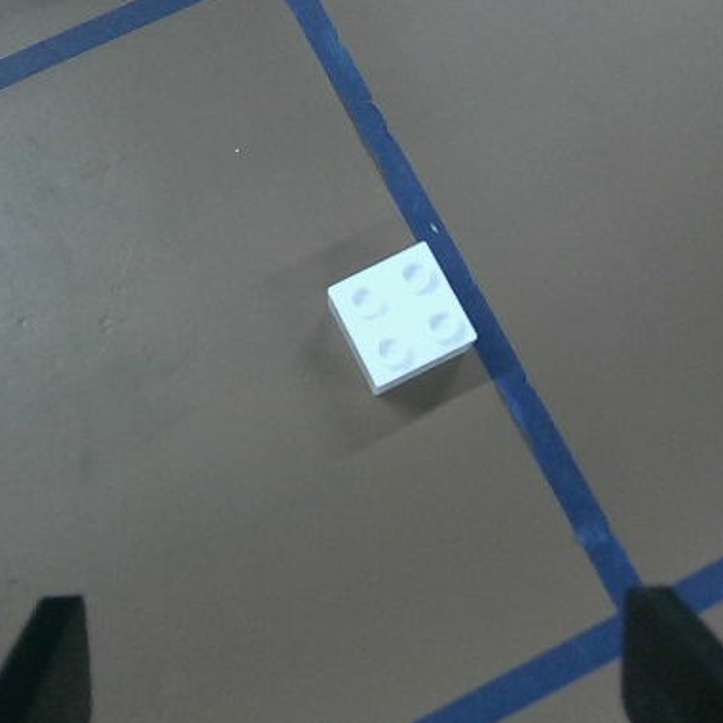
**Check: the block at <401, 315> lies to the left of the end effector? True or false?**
false

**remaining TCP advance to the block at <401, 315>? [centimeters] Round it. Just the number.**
9

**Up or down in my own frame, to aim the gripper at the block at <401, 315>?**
up

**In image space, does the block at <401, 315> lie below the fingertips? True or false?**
false

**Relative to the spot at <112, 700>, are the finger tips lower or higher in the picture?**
higher

